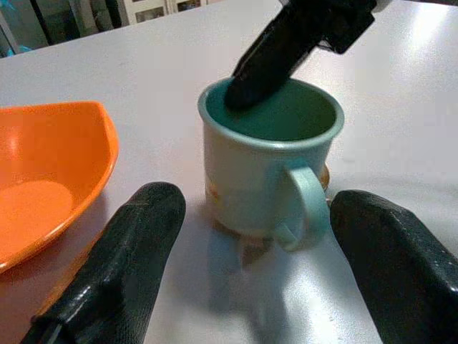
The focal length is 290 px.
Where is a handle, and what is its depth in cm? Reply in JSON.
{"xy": [303, 211], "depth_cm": 13.4}
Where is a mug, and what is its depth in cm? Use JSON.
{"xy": [266, 150], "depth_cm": 13.9}
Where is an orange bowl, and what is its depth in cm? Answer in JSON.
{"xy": [59, 147], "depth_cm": 25.1}
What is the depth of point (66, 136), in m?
0.25
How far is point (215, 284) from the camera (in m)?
0.18
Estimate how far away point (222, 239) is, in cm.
20.6
